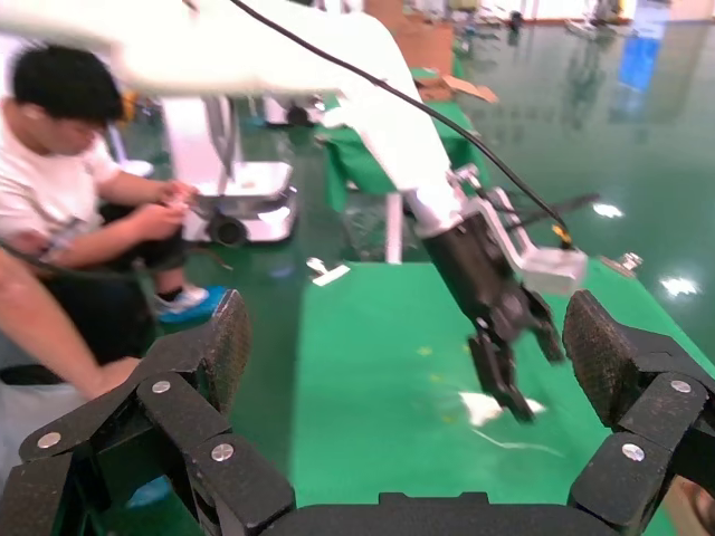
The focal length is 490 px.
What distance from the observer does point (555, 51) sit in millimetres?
5564

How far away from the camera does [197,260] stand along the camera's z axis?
2.50 m

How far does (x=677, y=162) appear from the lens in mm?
3227

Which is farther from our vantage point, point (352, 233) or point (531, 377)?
point (352, 233)

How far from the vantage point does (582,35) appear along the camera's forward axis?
582.2 centimetres

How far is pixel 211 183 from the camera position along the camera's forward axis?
2396 mm

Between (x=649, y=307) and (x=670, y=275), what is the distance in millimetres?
1717

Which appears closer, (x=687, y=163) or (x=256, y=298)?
(x=256, y=298)

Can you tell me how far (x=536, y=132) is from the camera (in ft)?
12.32

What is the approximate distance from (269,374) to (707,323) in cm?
177.5

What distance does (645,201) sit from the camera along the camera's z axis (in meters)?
2.81

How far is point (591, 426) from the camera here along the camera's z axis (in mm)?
609

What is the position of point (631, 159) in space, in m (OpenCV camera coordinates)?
(1.900, -0.754, 3.302)

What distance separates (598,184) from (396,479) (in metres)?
2.94

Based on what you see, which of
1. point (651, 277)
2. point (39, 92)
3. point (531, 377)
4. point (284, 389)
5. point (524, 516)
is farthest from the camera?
point (651, 277)

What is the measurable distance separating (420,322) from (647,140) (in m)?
3.60

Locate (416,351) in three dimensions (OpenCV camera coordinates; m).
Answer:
(0.090, 0.127, 0.742)

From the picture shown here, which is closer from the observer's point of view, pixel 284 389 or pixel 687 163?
pixel 284 389

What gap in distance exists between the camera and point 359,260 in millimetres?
2469

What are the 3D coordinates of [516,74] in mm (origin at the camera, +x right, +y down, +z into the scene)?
(1631, -1983, 4935)

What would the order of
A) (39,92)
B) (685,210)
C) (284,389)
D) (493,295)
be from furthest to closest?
(685,210) > (284,389) > (39,92) > (493,295)

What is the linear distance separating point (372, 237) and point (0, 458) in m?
1.89
